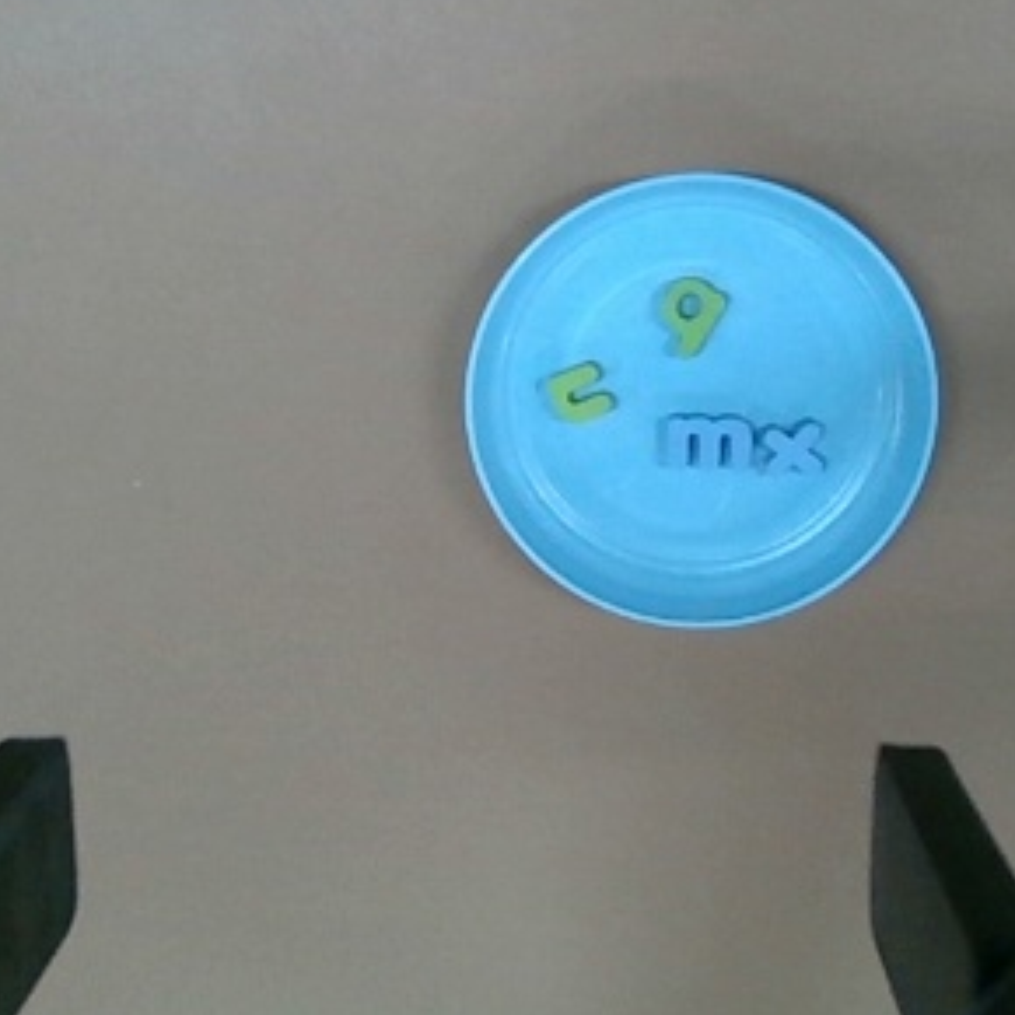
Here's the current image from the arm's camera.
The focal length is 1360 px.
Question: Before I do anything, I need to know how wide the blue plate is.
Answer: 20.0 cm

